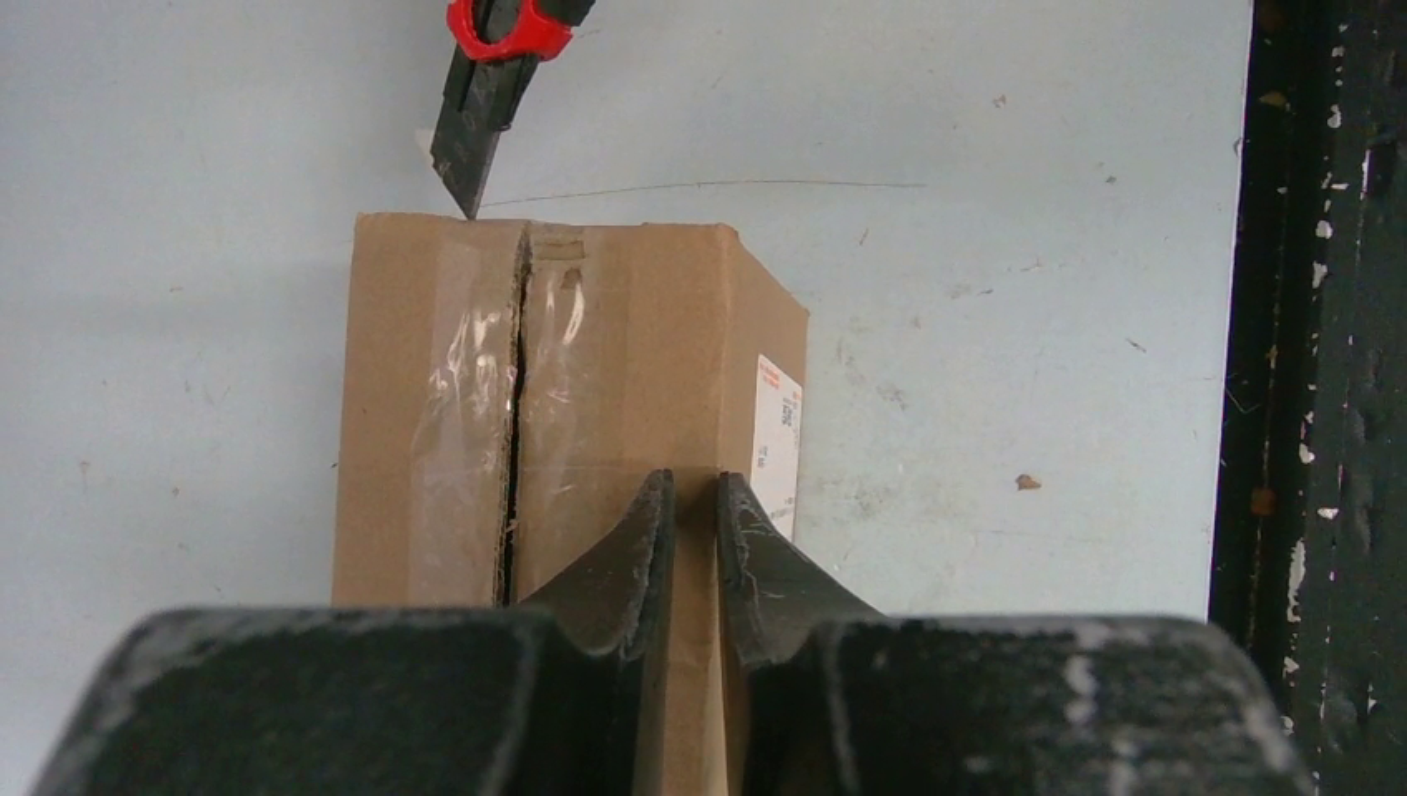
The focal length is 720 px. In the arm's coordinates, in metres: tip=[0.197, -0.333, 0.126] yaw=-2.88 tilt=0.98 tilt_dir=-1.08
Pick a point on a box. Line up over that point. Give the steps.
Box: pixel (578, 355)
Where the gripper would land: (808, 465)
Offset right in the picture ≈ -0.024 m
Offset up in the picture ≈ 0.027 m
Picture right, in the arm's axes = (cos(yaw), sin(yaw)) = (cos(-2.88), sin(-2.88)) = (-0.966, -0.259)
Picture up, in the arm's axes = (-sin(yaw), cos(yaw)) = (0.259, -0.966)
Move = offset right × picture right + offset up × picture up = -0.024 × (-0.966, -0.259) + 0.027 × (0.259, -0.966) = (0.030, -0.020) m
Goal = tip + move = (0.197, -0.333) + (0.030, -0.020) = (0.227, -0.353) m
Length of the move = √(0.030² + (-0.020)²) = 0.036 m
Lined up before moving (within 0.02 m)? 0.036 ≥ 0.02, so no
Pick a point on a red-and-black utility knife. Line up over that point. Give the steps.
Red-and-black utility knife: pixel (505, 48)
Where the gripper would land: (808, 465)
Offset right in the picture ≈ -0.038 m
Offset up in the picture ≈ 0.093 m
Picture right, in the arm's axes = (cos(yaw), sin(yaw)) = (cos(-2.88), sin(-2.88)) = (-0.966, -0.259)
Picture up, in the arm's axes = (-sin(yaw), cos(yaw)) = (0.259, -0.966)
Move = offset right × picture right + offset up × picture up = -0.038 × (-0.966, -0.259) + 0.093 × (0.259, -0.966) = (0.061, -0.080) m
Goal = tip + move = (0.197, -0.333) + (0.061, -0.080) = (0.258, -0.413) m
Length of the move = √(0.061² + (-0.080)²) = 0.101 m
Lined up before moving (within 0.02 m)? 0.101 ≥ 0.02, so no
